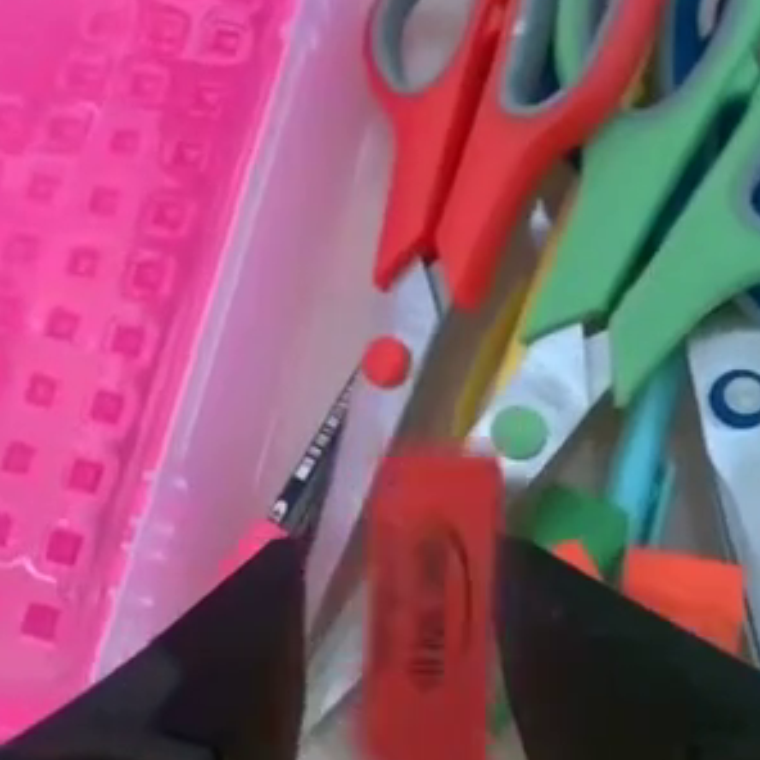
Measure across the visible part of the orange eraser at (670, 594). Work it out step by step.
Physical size ≈ 2.0 cm
Opposite edges: (625, 585), (743, 610)
Size in the image = sqrt((743 - 625)^2 + (610 - 585)^2) = 121 px
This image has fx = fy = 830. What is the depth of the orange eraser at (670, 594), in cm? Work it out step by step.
Distance from the camera = focal length * physical size / size in the image = 830 * 2.0 / 121 = 13.7 cm
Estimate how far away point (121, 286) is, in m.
0.201
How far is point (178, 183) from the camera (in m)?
0.205
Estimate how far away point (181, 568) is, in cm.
16.2
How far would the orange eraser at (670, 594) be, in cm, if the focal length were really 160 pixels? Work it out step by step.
Distance from the camera = focal length * physical size / size in the image = 160 * 2.0 / 121 = 2.6 cm
